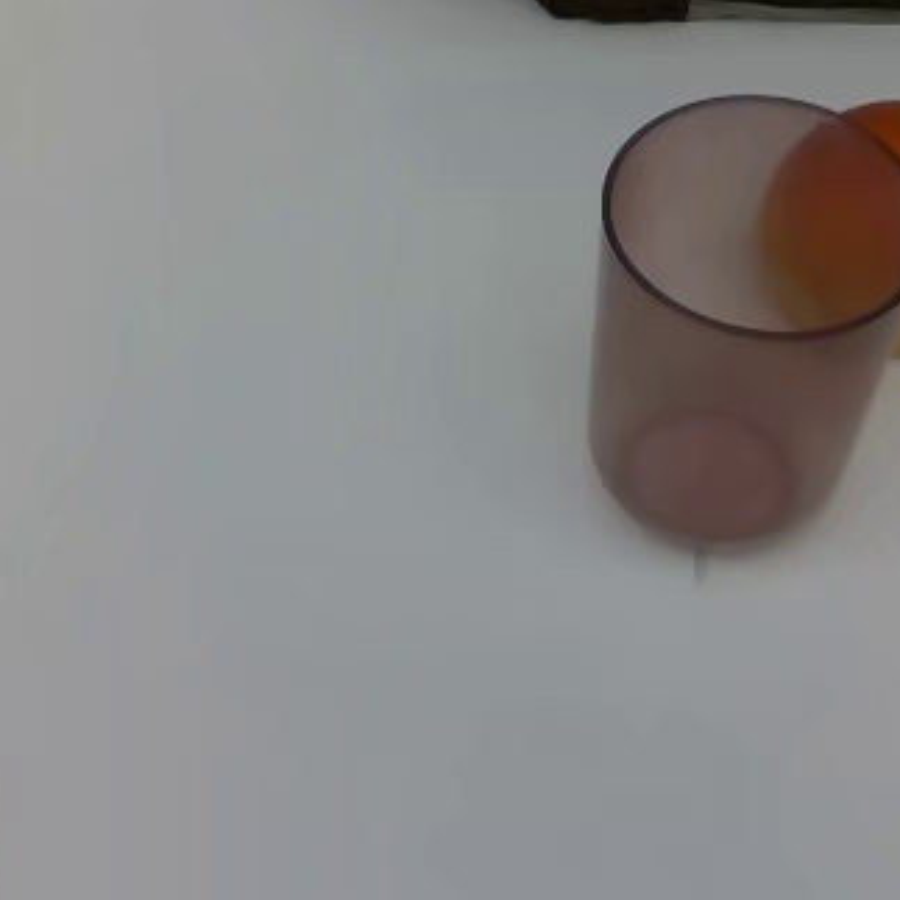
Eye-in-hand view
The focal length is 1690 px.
Question: If the mauve cup were pushed to the left in the image, would it end up nearer the photo's centre?
1) yes
2) no
Answer: 1

Question: In a selfie-style mirrored version of this photo, is the mauve cup on the right side?
1) no
2) yes
Answer: 1

